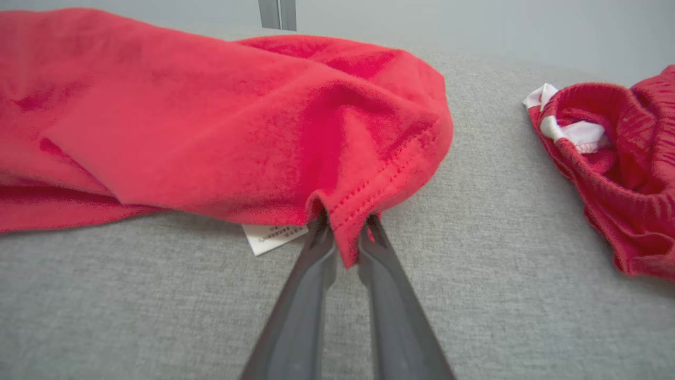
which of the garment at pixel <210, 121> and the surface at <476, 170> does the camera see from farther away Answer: The surface at <476, 170> is the more distant one.
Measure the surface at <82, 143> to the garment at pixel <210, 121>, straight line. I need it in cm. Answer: Looks like 6.1 cm.
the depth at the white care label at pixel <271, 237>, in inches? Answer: Looks like 4.6 in.
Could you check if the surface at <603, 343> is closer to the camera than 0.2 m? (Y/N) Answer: Y
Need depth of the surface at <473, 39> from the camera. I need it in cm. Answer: I'd say 52.5 cm.
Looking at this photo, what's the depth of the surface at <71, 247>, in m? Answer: It's about 0.106 m away.
